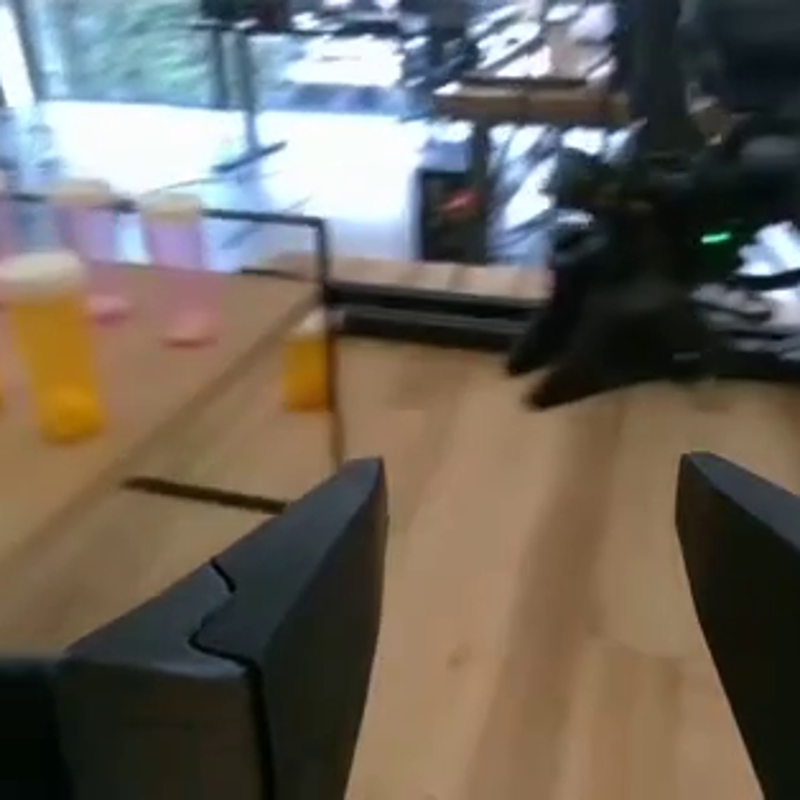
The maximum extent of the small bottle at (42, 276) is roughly 0.06 meters.
